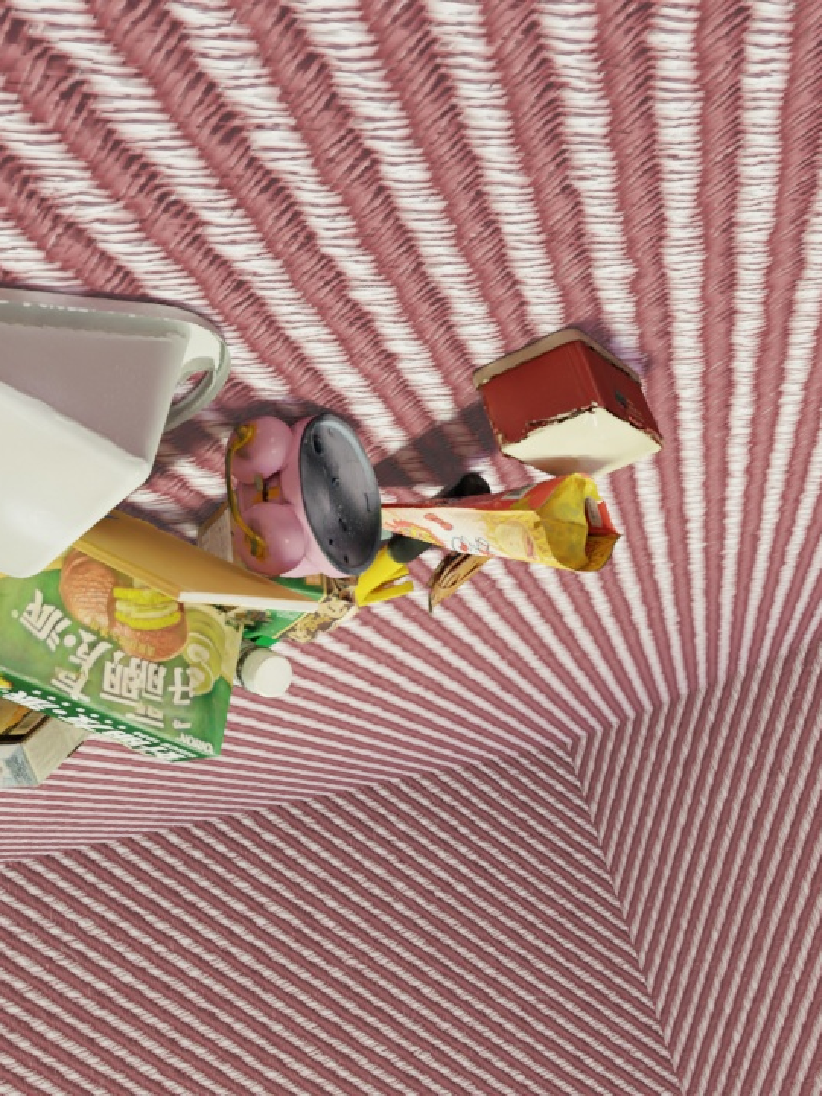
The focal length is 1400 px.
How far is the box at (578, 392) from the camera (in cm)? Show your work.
Edges: (494, 436), (638, 378)
True size ~ 11.5 cm
Size in the image = sqrt((638 - 494)**2 + (436 - 378)**2) = 155 px
Distance = focal length * true size / size in the image = 1400 * 11.5 / 155 = 103.9 cm
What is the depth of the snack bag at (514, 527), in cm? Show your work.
Edges: (383, 505), (617, 541)
True size ~ 18.9 cm
Size in the image = sqrt((617 - 383)**2 + (541 - 505)**2) = 237 px
Distance = focal length * true size / size in the image = 1400 * 18.9 / 237 = 111.6 cm
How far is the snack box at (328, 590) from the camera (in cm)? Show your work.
Edges: (201, 526), (354, 614)
True size ~ 14.4 cm
Size in the image = sqrt((354 - 201)**2 + (614 - 526)**2) = 177 px
Distance = focal length * true size / size in the image = 1400 * 14.4 / 177 = 113.9 cm
